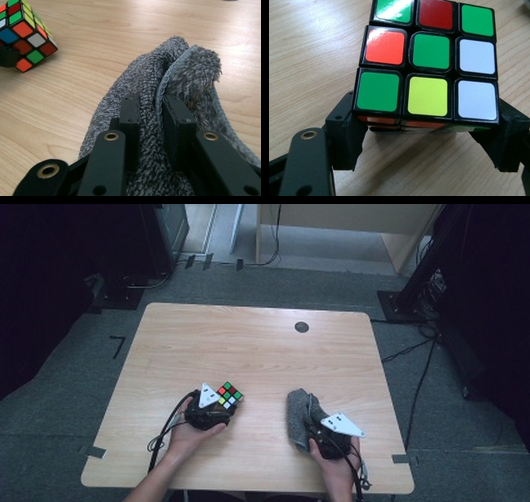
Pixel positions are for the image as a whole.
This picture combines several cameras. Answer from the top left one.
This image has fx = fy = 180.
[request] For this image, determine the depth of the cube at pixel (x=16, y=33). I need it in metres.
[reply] ~0.200 m
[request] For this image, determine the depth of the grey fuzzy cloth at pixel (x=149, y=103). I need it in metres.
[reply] ~0.100 m
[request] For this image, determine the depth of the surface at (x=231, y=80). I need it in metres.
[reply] ~0.194 m
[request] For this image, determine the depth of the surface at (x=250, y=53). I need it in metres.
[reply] ~0.220 m
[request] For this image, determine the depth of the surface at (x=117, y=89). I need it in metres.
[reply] ~0.138 m
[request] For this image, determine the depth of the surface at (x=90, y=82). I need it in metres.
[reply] ~0.213 m
